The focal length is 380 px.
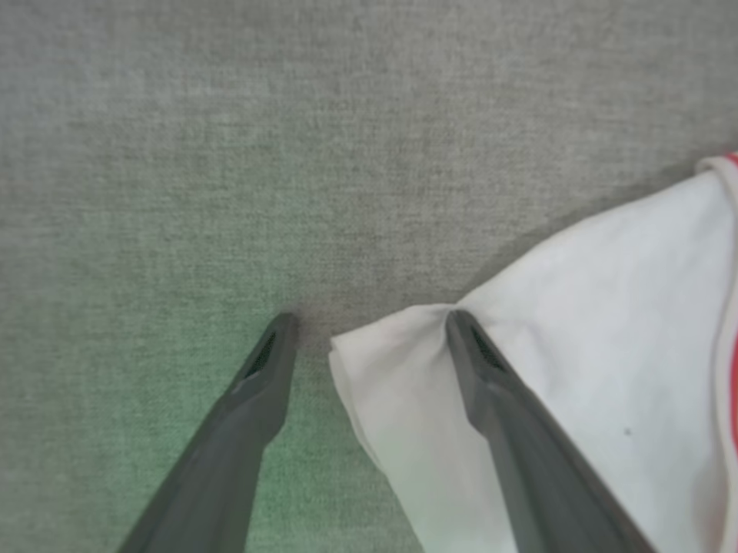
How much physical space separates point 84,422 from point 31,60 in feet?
0.29

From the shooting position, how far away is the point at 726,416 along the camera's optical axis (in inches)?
4.19

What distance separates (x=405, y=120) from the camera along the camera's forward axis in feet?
0.30

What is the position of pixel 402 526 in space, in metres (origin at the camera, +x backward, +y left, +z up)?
(-0.107, -0.009, -0.071)

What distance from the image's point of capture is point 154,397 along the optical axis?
96mm

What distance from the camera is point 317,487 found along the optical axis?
0.10 metres

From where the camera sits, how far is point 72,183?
88mm

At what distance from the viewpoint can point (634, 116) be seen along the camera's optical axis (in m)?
0.10

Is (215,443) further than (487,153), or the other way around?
(487,153)

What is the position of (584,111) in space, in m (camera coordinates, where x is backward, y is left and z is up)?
(-0.096, -0.057, 0.044)

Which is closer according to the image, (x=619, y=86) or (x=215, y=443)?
(x=215, y=443)

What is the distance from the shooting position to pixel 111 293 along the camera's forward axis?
0.300 ft

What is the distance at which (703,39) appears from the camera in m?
0.10

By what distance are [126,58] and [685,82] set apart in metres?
0.14

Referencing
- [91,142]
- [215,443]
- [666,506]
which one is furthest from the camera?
[666,506]

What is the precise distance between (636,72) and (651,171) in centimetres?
2.7

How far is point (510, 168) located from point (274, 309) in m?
0.07

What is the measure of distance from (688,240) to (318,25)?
0.11 m

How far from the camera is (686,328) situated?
4.09 inches

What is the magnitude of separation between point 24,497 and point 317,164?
11.8cm

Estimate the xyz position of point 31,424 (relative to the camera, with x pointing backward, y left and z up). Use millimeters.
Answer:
(-95, 86, -38)

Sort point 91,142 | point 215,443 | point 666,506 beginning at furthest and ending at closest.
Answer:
point 666,506 → point 91,142 → point 215,443
